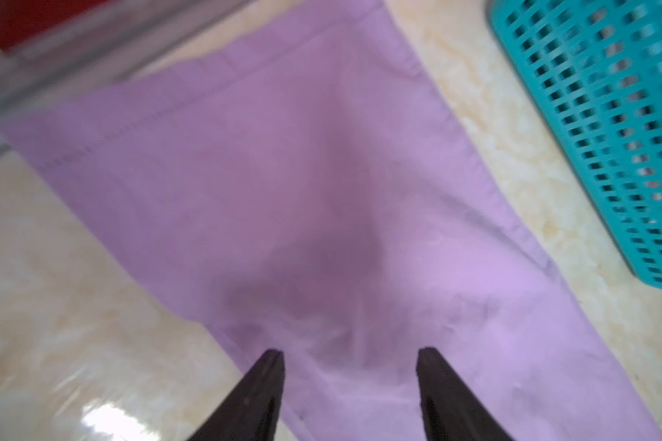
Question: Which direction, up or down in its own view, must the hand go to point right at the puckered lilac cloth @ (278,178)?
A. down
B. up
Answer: B

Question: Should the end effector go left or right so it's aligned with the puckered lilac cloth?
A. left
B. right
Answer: A

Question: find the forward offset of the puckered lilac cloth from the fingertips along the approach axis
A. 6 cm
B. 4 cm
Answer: A

